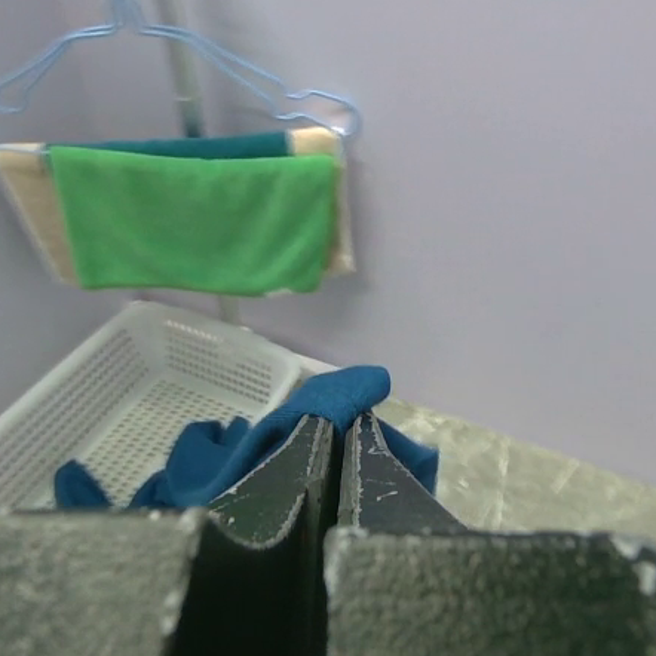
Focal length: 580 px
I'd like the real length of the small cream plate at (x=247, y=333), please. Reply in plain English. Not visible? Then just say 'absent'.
absent
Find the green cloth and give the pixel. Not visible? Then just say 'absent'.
(x=195, y=221)
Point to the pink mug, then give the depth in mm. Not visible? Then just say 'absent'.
absent
